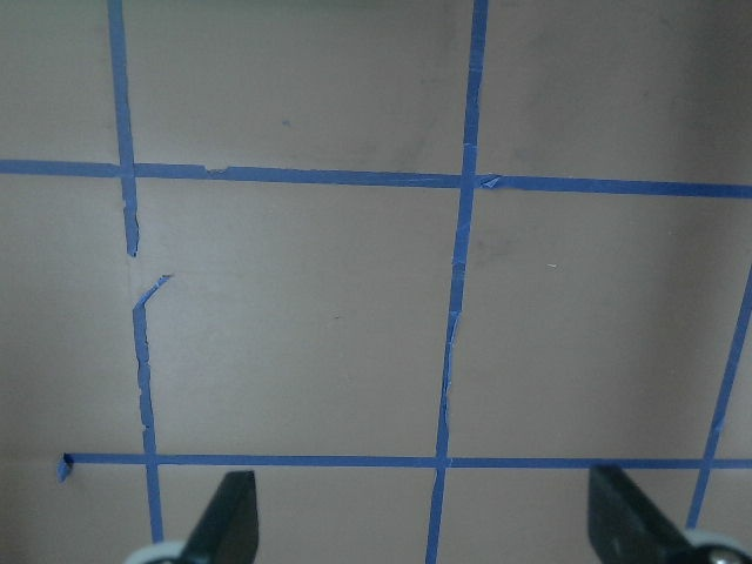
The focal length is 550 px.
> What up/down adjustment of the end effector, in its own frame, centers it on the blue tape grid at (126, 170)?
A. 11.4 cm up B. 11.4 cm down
A.
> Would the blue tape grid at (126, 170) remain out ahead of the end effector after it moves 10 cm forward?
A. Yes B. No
A.
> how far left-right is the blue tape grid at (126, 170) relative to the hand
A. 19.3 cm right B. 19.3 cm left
B.
